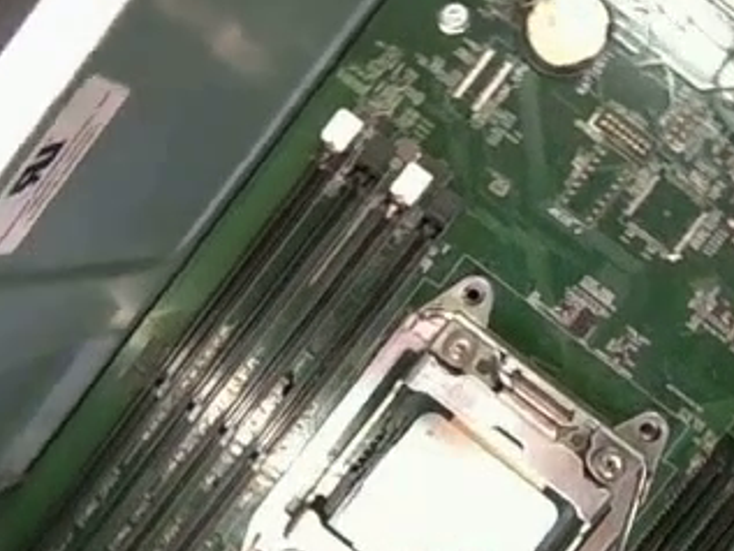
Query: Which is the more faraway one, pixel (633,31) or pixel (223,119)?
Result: Pixel (633,31)
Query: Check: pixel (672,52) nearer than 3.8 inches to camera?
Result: No
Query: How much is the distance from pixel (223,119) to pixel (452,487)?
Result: 4.2 inches
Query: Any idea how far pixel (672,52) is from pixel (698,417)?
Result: 3.6 inches
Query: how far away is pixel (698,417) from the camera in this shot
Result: 9.1 inches
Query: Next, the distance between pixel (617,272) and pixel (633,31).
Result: 2.4 inches
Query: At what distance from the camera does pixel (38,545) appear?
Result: 9.4 inches
